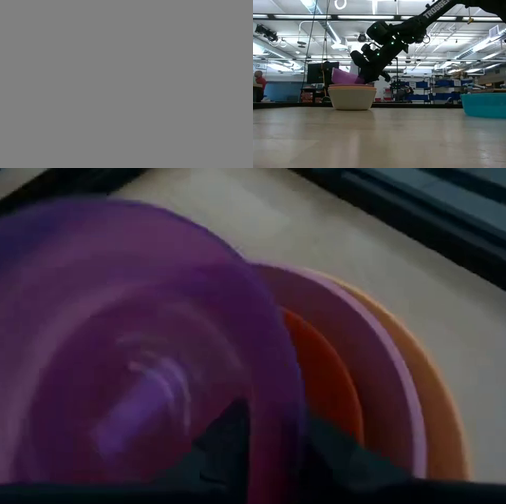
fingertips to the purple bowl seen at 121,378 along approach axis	3 centimetres
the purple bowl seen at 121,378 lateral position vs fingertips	left by 5 centimetres
